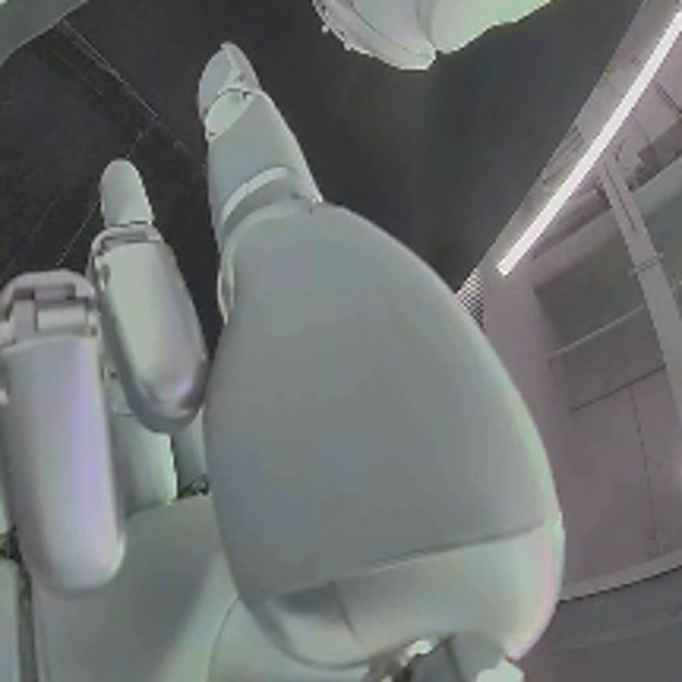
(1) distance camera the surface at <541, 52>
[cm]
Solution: 95.3 cm
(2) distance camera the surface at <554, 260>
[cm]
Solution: 290.0 cm
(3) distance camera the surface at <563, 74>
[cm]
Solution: 99.4 cm
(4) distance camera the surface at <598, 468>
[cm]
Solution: 223.6 cm
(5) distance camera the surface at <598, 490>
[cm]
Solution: 217.6 cm
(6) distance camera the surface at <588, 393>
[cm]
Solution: 248.9 cm
